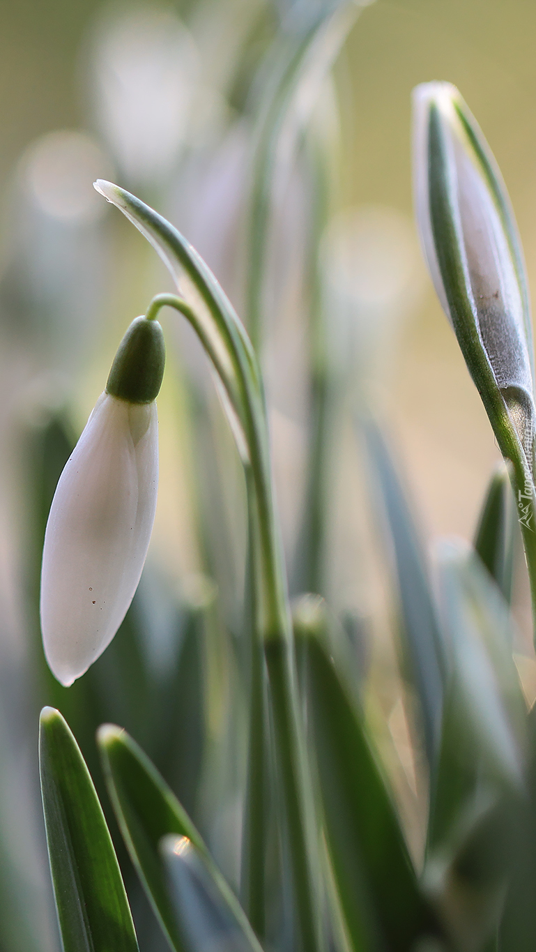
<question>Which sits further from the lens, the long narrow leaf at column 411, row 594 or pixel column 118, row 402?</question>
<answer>The long narrow leaf at column 411, row 594.</answer>
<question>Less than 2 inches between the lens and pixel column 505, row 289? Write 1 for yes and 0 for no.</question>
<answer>0</answer>
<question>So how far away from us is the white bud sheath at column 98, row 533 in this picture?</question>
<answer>2.8 inches.</answer>
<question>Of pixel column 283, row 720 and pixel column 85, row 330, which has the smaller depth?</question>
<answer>Pixel column 283, row 720.</answer>
